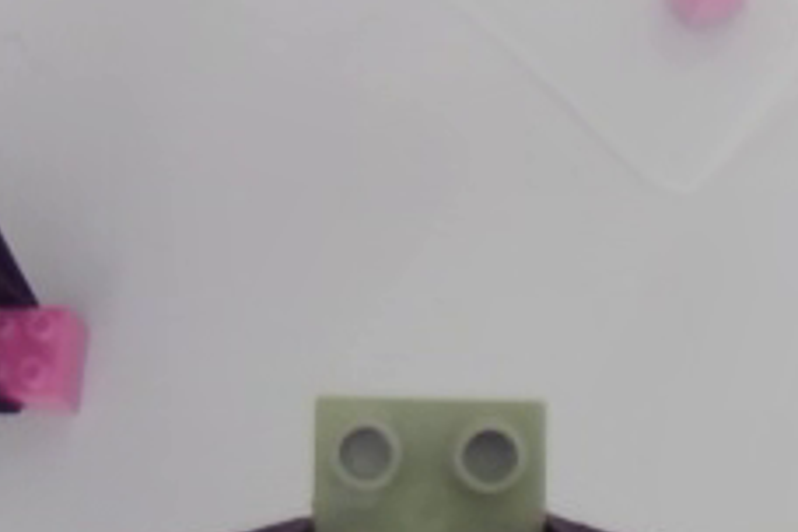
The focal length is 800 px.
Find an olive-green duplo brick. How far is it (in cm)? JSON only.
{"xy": [432, 481], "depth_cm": 10.0}
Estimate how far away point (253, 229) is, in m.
0.274
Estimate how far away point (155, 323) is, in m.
0.260
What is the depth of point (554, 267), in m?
0.271
